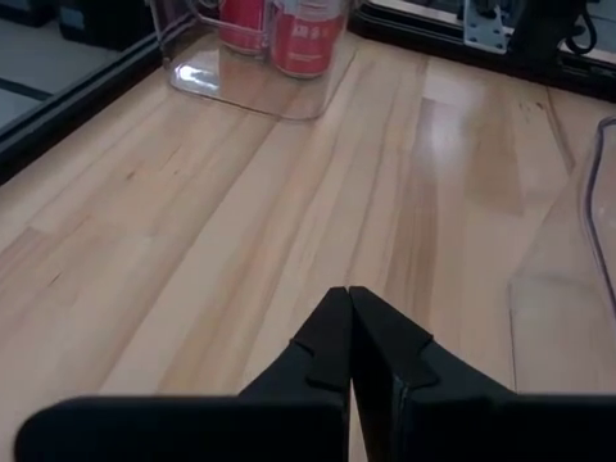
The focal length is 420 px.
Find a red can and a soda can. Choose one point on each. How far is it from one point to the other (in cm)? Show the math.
Red can: pixel (308, 51), depth ≈ 37.7 cm
Soda can: pixel (231, 36), depth ≈ 37.5 cm
Difference in the image plane ≈ 7.1 cm
Depth difference = 37.7 - 37.5 = 0.2 cm
Total distance = √(difference in the image plane² + depth difference²) = √(7.1² + 0.2²) = 7.1 cm
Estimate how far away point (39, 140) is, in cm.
28.7
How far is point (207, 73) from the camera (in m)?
0.386
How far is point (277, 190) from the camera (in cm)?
29.8
